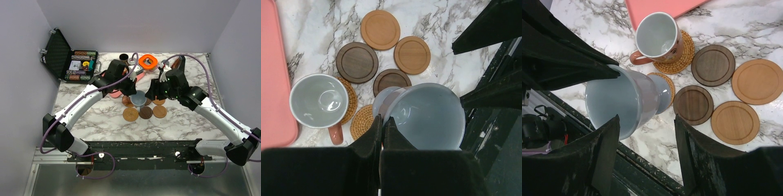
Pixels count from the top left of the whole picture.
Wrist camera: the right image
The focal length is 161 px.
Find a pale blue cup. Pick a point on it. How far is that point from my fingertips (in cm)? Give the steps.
Where the fingertips would meet: pixel (646, 120), depth ~ 14.9 cm
Pale blue cup: pixel (627, 102), depth ~ 22.7 cm
Forward = object depth - fingertip depth = 22.7 - 14.9 = 7.8 cm
Right of the fingertips ~ -3.0 cm
Down from the fingertips ~ -1.5 cm
Straight-line distance = sqrt(forward**2 + right**2 + down**2) = sqrt(7.8**2 + (-3.0)**2 + (-1.5)**2) = 8.5 cm
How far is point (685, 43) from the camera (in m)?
0.37
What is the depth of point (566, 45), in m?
0.14
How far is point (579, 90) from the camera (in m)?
0.51
